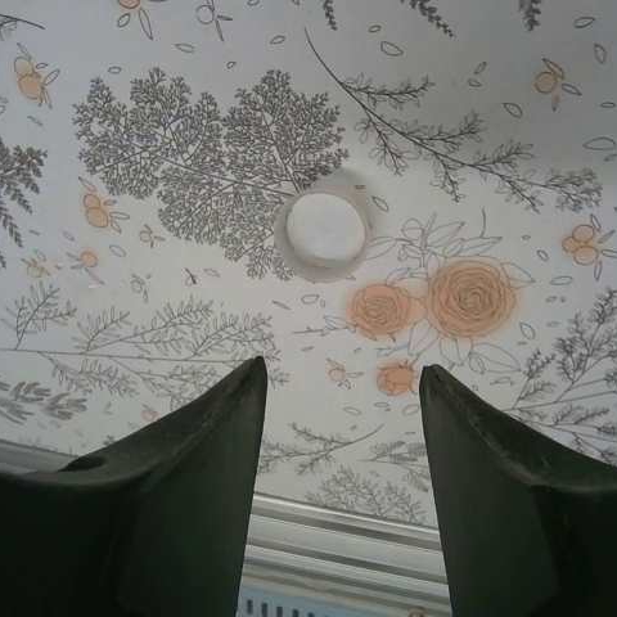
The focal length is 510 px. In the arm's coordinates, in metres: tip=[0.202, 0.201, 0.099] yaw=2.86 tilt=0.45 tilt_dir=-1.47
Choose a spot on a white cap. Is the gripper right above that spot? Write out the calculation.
White cap: at (327, 230)
Where the gripper would land: (380, 264)
Error right in the image ≈ -0.023 m
Error up in the image ≈ 0.015 m
Image right, in the arm's axes = (cos(yaw), sin(yaw)) = (cos(2.86), sin(2.86)) = (-0.961, 0.278)
Image up, in the arm's axes = (-sin(yaw), cos(yaw)) = (-0.278, -0.961)
Move = error right · image right + error up · image up = -0.023 · (-0.961, 0.278) + 0.015 · (-0.278, -0.961) = (0.018, -0.021) m
Goal = tip + move = (0.202, 0.201) + (0.018, -0.021) = (0.220, 0.180) m
Length of the move = √(0.018² + (-0.021)²) = 0.028 m
Lined up (within 0.02 m)? 0.028 ≥ 0.02, so no
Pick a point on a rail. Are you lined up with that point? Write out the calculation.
Rail: at (346, 541)
Where the gripper would land: (380, 264)
Error right in the image ≈ -0.016 m
Error up in the image ≈ -0.188 m
Image right, in the arm's axes = (cos(yaw), sin(yaw)) = (cos(2.86), sin(2.86)) = (-0.961, 0.278)
Image up, in the arm's axes = (-sin(yaw), cos(yaw)) = (-0.278, -0.961)
Move = error right · image right + error up · image up = -0.016 · (-0.961, 0.278) + (-0.188) · (-0.278, -0.961) = (0.068, 0.176) m
Goal = tip + move = (0.202, 0.201) + (0.068, 0.176) = (0.270, 0.377) m
Length of the move = √(0.068² + 0.176²) = 0.189 m
Lined up (within 0.02 m)? 0.189 ≥ 0.02, so no
